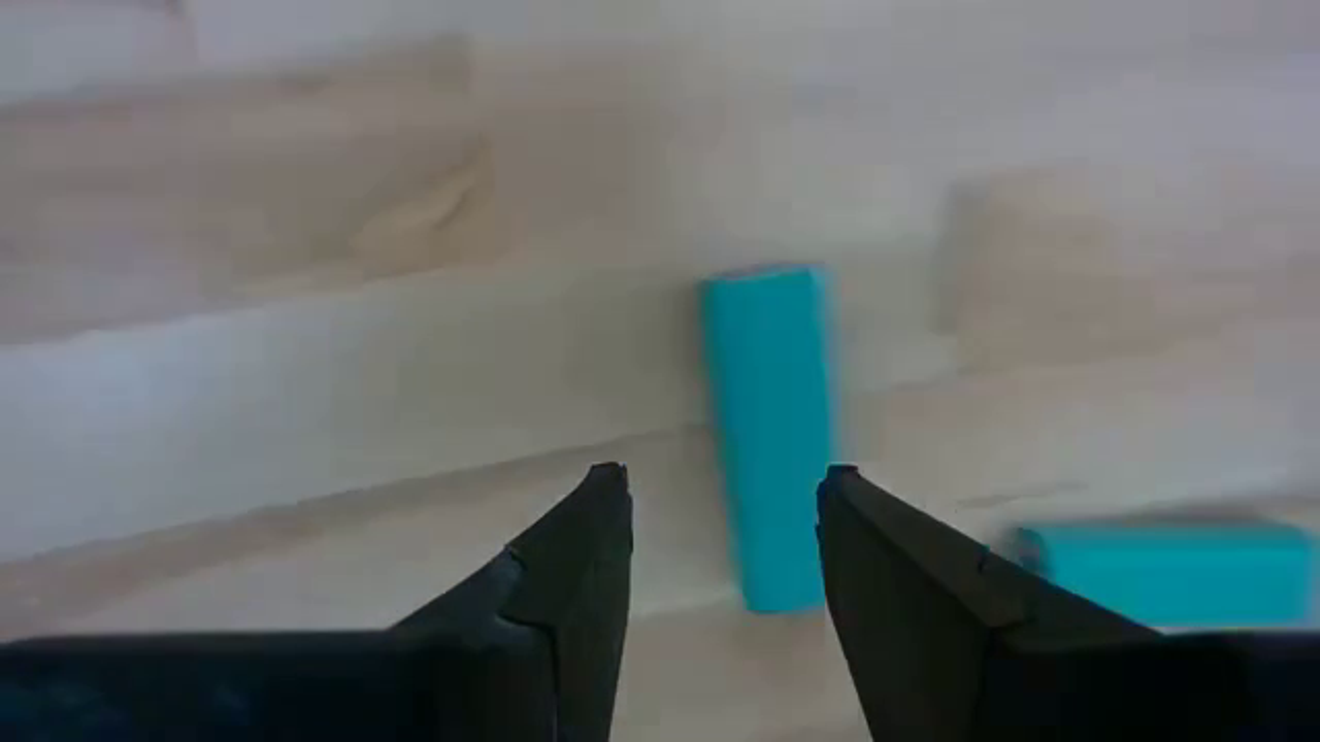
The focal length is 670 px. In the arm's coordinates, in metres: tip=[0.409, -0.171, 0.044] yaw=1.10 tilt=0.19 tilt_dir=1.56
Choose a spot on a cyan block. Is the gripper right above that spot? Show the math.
Cyan block: pixel (768, 435)
Spot straight below the gripper: (676, 407)
Offset right in the image ≈ 0.017 m
Offset up in the image ≈ -0.003 m
Image right, in the arm's axes = (cos(yaw), sin(yaw)) = (cos(1.10), sin(1.10)) = (0.454, 0.891)
Image up, in the arm's axes = (-sin(yaw), cos(yaw)) = (-0.891, 0.454)
Move = offset right × image right + offset up × image up = 0.017 × (0.454, 0.891) + (-0.003) × (-0.891, 0.454) = (0.010, 0.014) m
New position = tip + move = (0.409, -0.171) + (0.010, 0.014) = (0.419, -0.157) m
Length of the move = √(0.010² + 0.014²) = 0.017 m
Lined up (within 0.02 m)? 0.017 < 0.02, so yes
